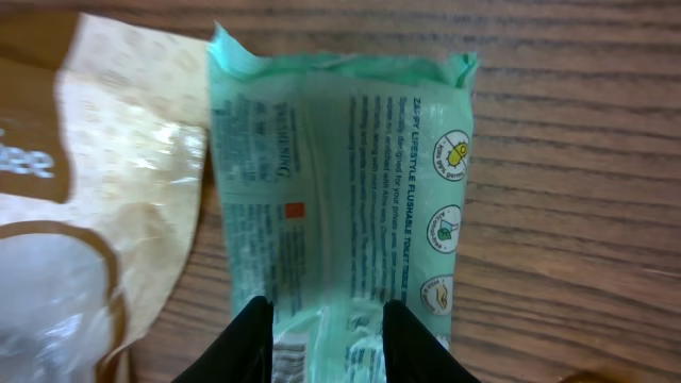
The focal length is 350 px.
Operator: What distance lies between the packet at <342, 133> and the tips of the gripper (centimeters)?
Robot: 5.0 centimeters
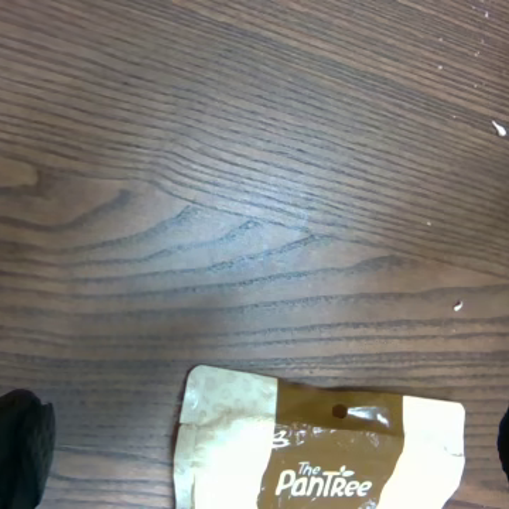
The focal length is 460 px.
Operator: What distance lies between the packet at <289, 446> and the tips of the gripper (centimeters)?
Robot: 13.5 centimeters
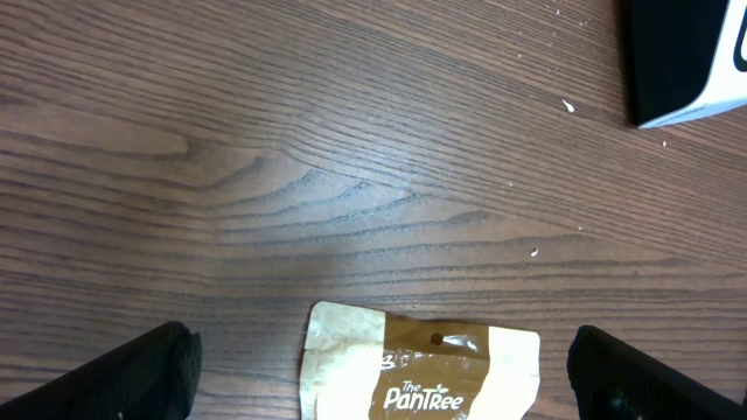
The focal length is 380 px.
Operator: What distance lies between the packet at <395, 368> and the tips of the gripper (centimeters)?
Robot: 13.5 centimeters
